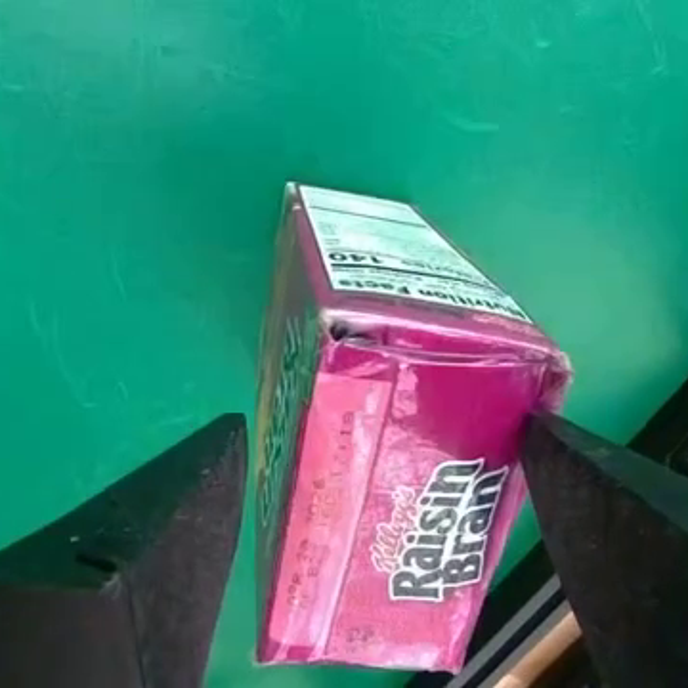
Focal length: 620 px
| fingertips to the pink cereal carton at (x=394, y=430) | 0.4in |
